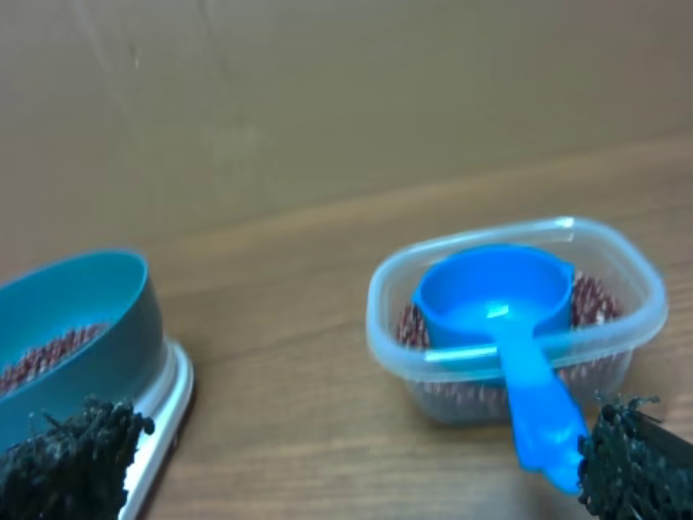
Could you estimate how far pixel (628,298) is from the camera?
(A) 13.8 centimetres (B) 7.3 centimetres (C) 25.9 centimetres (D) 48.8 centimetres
C
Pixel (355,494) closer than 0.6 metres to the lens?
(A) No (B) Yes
B
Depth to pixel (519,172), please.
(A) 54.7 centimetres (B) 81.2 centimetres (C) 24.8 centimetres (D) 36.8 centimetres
A
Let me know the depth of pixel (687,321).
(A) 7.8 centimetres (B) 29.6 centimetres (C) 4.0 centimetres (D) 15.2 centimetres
B
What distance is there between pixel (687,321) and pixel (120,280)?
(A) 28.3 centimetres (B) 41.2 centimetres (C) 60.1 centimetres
B
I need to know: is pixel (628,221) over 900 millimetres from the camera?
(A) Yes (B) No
B
